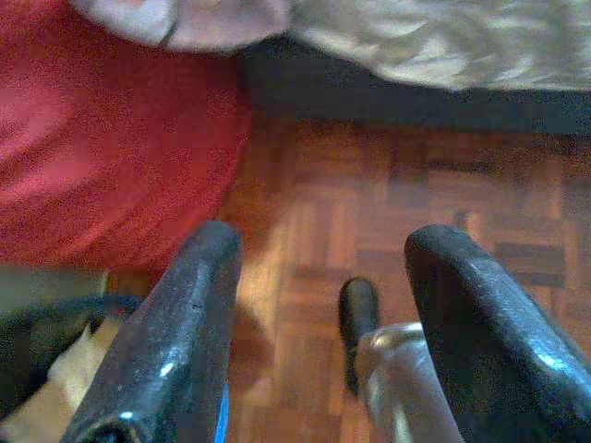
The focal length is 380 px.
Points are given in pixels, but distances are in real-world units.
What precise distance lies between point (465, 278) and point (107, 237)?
466 millimetres

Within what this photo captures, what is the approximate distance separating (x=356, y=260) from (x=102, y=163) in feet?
1.462

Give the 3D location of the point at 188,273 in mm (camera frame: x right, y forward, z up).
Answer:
(-20, 70, -10)

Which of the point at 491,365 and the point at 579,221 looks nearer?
the point at 491,365

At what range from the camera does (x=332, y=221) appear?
0.695m

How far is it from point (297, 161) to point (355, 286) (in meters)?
0.259

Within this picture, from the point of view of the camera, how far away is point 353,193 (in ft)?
2.296

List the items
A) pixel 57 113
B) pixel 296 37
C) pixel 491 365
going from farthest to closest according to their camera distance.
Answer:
pixel 296 37 > pixel 57 113 > pixel 491 365

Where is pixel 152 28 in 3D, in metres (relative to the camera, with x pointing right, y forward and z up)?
(-0.135, 0.349, 0.181)

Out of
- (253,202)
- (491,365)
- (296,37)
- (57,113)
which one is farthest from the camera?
(253,202)

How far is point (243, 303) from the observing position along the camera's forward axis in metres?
0.683

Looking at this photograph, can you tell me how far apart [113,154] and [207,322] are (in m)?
0.406

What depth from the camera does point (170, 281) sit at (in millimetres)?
69

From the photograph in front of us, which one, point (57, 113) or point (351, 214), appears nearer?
point (57, 113)

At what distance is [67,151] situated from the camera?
1.165 ft

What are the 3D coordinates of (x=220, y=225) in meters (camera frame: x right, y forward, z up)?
(-0.020, 0.096, -0.001)

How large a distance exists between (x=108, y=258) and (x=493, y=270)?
1.673 ft

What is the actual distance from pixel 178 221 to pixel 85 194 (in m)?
0.202

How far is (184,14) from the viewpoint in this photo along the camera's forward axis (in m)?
0.356

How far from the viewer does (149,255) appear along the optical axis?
56.5 cm

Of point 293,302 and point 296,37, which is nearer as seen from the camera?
point 296,37

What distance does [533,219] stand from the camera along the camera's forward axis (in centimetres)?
67.3

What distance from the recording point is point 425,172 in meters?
0.696
